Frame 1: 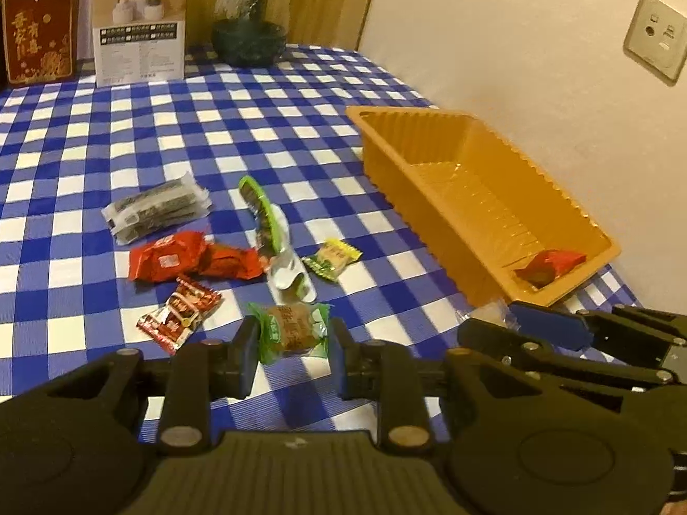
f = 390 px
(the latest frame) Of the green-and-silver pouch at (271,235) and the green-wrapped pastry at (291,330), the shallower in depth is the green-wrapped pastry.
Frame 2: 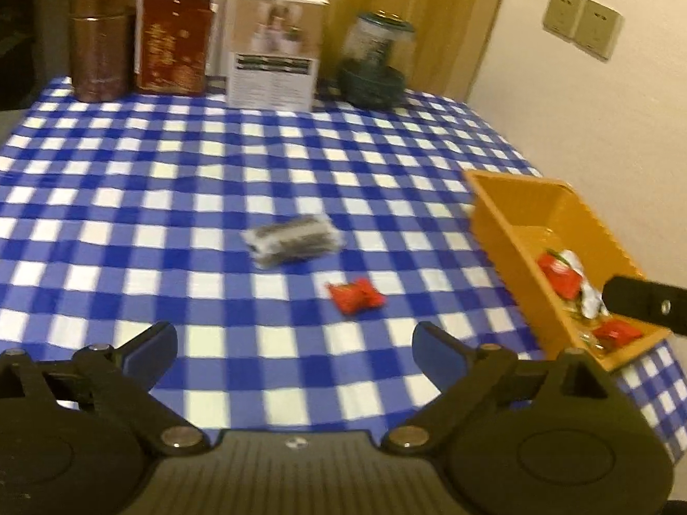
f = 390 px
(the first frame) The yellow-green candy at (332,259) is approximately three centimetres in width.
